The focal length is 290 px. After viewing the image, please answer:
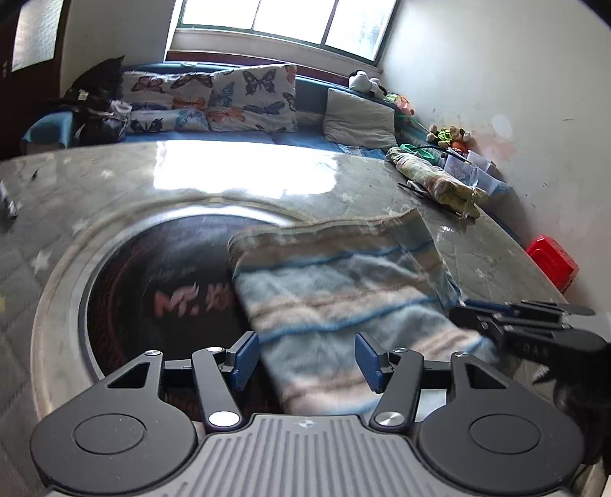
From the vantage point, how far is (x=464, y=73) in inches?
63.25

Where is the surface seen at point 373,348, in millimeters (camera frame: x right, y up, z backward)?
(27, -33, -113)

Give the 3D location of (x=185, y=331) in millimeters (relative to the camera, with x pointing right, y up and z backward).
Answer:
(-87, -44, -184)

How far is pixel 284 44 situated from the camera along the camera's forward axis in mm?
1982

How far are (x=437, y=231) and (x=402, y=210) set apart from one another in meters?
0.064

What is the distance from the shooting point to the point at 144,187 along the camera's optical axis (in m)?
0.294

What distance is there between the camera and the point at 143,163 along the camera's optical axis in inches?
13.24

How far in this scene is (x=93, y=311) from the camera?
16.8 cm

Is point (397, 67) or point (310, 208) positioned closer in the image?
point (310, 208)

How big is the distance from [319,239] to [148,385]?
0.199 meters

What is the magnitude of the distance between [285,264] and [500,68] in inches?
90.36

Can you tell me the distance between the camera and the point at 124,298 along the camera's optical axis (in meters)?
0.185

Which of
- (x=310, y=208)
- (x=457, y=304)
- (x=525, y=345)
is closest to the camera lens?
(x=525, y=345)

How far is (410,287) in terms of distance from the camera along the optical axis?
24.5 cm

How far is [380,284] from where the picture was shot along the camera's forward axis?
0.240m

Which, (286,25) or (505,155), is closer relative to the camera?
(505,155)

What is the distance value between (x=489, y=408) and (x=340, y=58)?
305.7 cm

